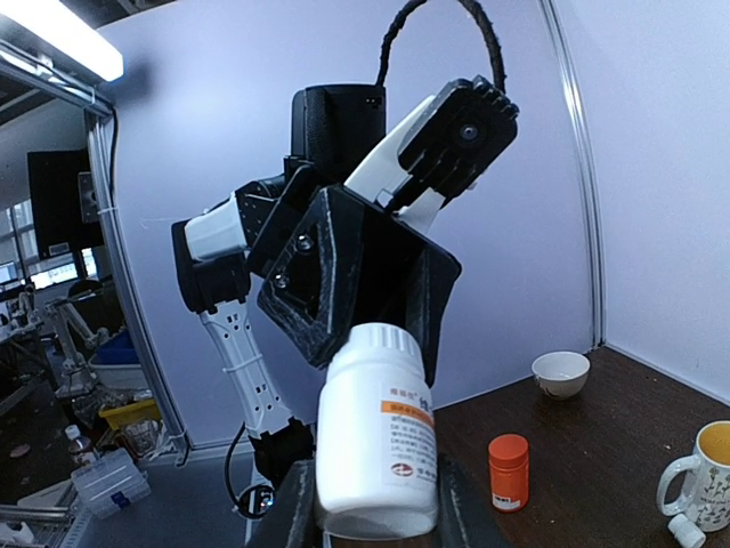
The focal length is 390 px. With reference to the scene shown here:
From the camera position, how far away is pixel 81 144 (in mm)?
704

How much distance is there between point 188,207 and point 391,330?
2.139ft

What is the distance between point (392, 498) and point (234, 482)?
67.8 centimetres

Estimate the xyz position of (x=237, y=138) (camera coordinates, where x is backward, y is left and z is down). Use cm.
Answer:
(-65.2, 24.2, -24.1)

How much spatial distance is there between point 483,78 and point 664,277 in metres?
0.743

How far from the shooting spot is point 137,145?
0.616m

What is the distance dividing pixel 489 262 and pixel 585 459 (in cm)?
43.8

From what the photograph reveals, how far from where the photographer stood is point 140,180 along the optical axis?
629 millimetres

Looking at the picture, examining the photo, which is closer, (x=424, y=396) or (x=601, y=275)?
(x=424, y=396)

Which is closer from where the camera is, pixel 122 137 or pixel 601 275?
pixel 122 137

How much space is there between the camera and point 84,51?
15.87 inches

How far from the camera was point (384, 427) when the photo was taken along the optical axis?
8.6 centimetres

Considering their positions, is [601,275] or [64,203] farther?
[601,275]

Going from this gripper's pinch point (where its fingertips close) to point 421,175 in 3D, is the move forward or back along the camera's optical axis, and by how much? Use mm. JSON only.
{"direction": "forward", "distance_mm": 76}

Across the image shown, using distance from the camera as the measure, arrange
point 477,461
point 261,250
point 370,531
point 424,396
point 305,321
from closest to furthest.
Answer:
point 370,531 < point 424,396 < point 305,321 < point 261,250 < point 477,461

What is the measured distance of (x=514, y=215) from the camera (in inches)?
30.84

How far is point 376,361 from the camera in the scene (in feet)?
0.338

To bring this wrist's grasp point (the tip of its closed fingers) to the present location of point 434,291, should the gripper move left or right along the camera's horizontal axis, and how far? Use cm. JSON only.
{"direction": "right", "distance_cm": 2.5}

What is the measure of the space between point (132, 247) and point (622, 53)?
104.7 cm

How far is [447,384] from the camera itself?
0.810 metres

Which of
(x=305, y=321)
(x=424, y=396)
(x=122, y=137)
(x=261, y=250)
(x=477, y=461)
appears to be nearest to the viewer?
(x=424, y=396)

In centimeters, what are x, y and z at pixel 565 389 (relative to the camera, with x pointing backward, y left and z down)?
(-63.6, -36.2, 22.1)

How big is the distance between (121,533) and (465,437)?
25.11 inches

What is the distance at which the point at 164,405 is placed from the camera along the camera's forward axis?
2.259 ft

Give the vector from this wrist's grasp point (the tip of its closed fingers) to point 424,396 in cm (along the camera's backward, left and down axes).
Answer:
(-0.9, -1.3, -2.0)

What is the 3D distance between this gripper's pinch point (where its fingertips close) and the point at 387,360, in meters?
0.033

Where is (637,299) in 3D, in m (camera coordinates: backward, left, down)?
(-0.724, -0.596, 0.064)
